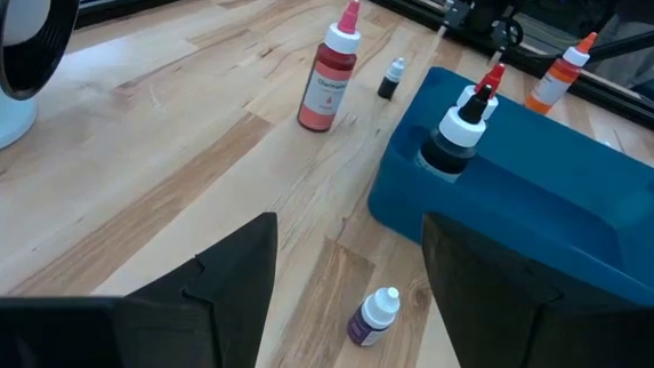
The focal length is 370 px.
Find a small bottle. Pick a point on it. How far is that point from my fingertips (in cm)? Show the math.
Where the fingertips would meet: pixel (353, 230), depth ~ 11.0 cm
Small bottle: pixel (373, 318), depth ~ 19.7 cm
Forward = object depth - fingertip depth = 19.7 - 11.0 = 8.7 cm
Right of the fingertips ~ 1.9 cm
Down from the fingertips ~ 6.3 cm
Straight-line distance = sqrt(forward**2 + right**2 + down**2) = sqrt(8.7**2 + 1.9**2 + 6.3**2) = 10.9 cm
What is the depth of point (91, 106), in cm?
29.3
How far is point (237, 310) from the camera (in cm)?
7.2
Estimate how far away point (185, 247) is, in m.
0.229
